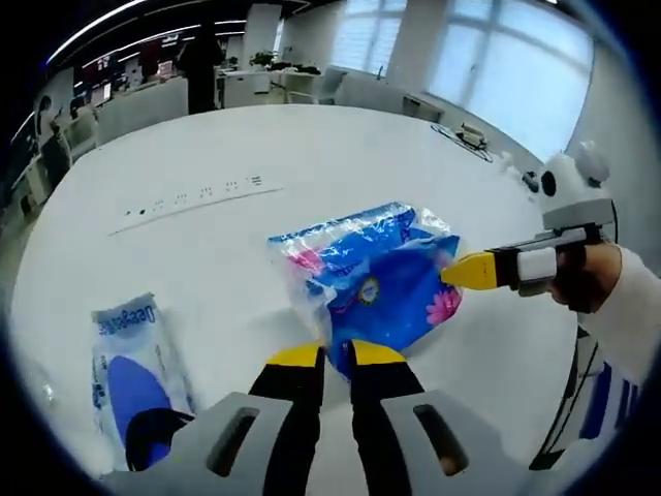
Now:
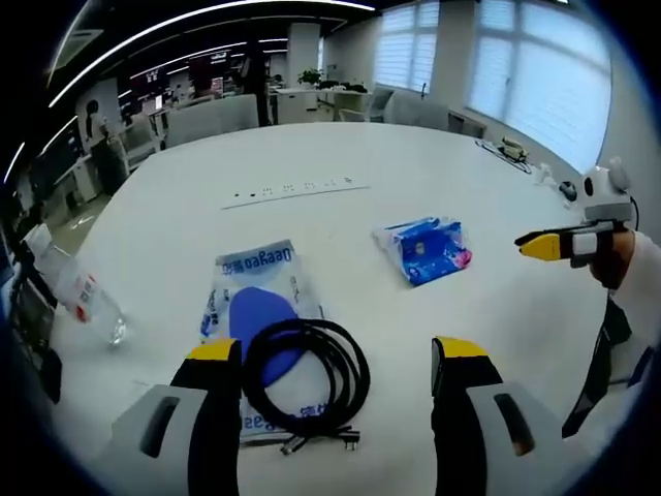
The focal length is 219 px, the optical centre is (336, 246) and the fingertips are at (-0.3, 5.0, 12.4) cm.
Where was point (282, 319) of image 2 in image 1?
[147, 408]
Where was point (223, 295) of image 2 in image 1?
[101, 362]
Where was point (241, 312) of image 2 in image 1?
[117, 387]
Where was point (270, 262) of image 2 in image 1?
[135, 324]
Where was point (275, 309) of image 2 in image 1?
[146, 387]
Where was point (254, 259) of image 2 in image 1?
[119, 320]
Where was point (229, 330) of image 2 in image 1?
[112, 407]
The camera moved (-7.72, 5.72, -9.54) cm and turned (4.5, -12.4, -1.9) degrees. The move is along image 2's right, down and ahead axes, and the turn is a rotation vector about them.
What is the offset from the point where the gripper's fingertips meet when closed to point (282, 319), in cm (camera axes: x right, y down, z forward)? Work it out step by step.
Same point in image 1: (147, 408)
Lens distortion: too large to triangulate
Depth by eye ≈ 20.7 cm
Right of the camera ≈ -5.5 cm
Down from the camera ≈ 7.4 cm
Offset = (right, down, depth) - fingertips = (-5.5, 7.4, 20.7) - (-0.3, 5.0, 12.4) = (-5.2, 2.4, 8.3) cm
Between the fingers? no
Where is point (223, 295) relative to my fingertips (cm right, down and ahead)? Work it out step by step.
Same point in image 1: (101, 362)
Lens distortion: too large to triangulate
Depth by eye ≈ 22.2 cm
Right of the camera ≈ -12.9 cm
Down from the camera ≈ 5.6 cm
Offset = (right, down, depth) - fingertips = (-12.9, 5.6, 22.2) - (-0.3, 5.0, 12.4) = (-12.6, 0.6, 9.8) cm
Between the fingers? no
